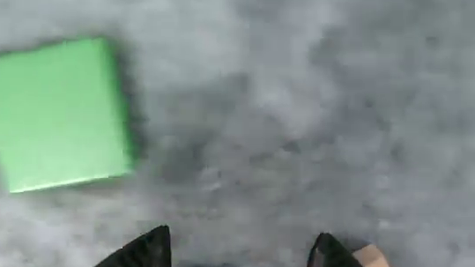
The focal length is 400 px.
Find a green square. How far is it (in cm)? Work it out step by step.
Pixel: (53, 107)
Edges: (38, 49), (66, 184)
Size in pixels = sqrt((66 - 38)**2 + (184 - 49)**2) = 138 px
True size ~ 3.5 cm
Distance = focal length * true size / size in pixels = 400 * 3.5 / 138 = 10.1 cm
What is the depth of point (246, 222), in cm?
12.3
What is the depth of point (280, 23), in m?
0.103
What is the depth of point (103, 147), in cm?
10.6
